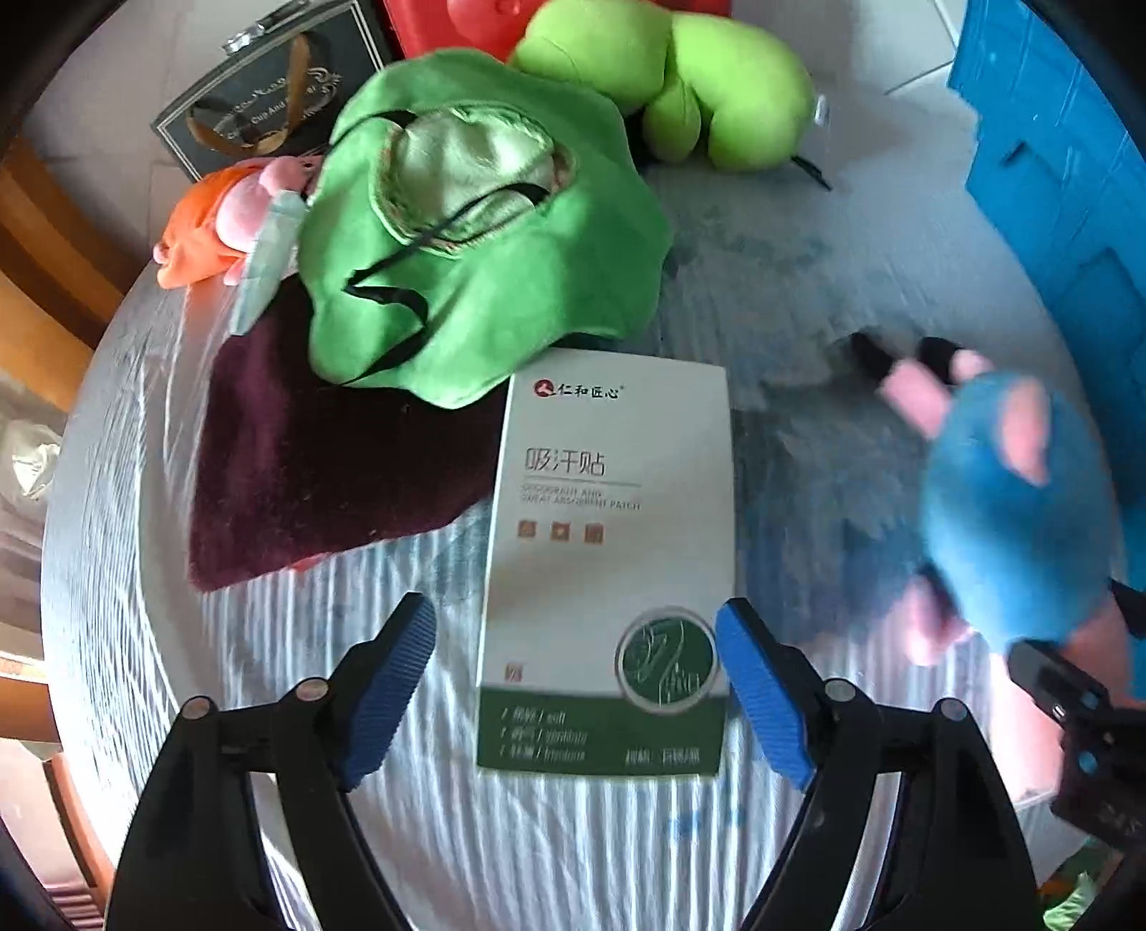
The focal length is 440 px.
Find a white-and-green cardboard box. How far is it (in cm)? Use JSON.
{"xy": [610, 573], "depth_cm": 11.9}
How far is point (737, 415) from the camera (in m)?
0.166
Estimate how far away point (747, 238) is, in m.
0.197
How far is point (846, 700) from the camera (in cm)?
6.5
